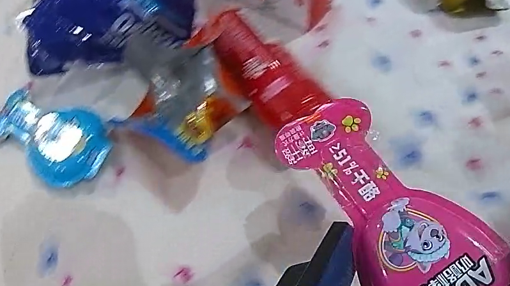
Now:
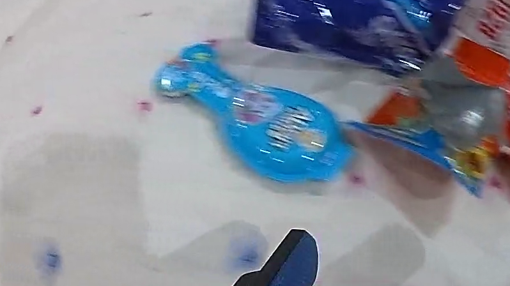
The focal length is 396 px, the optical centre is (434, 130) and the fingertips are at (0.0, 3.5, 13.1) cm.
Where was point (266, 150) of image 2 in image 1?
[52, 164]
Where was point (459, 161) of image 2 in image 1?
[183, 130]
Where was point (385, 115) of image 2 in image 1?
[146, 104]
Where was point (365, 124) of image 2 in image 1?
[126, 118]
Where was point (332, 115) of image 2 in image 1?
[100, 118]
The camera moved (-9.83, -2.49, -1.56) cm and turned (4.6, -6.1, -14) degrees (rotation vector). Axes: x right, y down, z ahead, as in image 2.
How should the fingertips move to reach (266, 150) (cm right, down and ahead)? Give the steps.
Match in image 1: (52, 164)
Lens distortion: too large to triangulate
Depth by eye ≈ 15.1 cm
Right of the camera ≈ -6.8 cm
Down from the camera ≈ 0.8 cm
From the fingertips = (right, down, depth) - fingertips = (-6.8, 0.8, 15.1) - (0.0, 3.5, 13.1) = (-6.8, -2.7, 2.0) cm
Would the fingertips close on that exact spot? no
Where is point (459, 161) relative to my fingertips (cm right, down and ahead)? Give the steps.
Match in image 1: (183, 130)
Lens distortion: too large to triangulate
Depth by eye ≈ 16.7 cm
Right of the camera = (x - centre x) × depth / focal length = (459 - 434) × 16.7 / 396 = 1.1 cm
Down from the camera = (y - centre y) × depth / focal length = (161 - 130) × 16.7 / 396 = 1.3 cm
From the fingertips = (right, down, depth) - fingertips = (1.1, 1.3, 16.7) - (0.0, 3.5, 13.1) = (1.1, -2.2, 3.6) cm
Would the fingertips close on that exact spot? no
